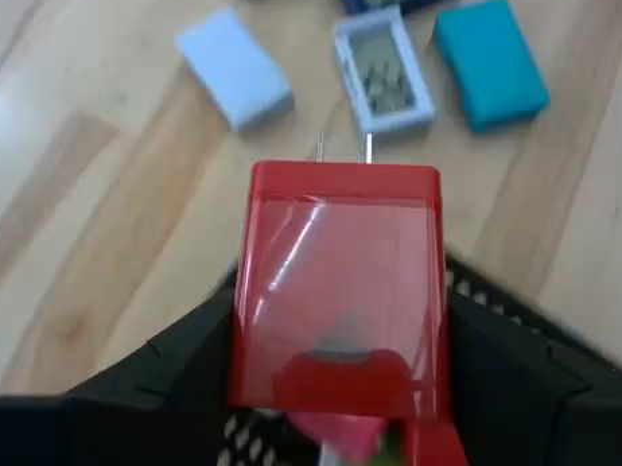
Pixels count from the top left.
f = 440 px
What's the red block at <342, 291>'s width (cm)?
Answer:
4.2 centimeters.
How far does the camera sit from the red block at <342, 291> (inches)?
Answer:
3.5 inches.
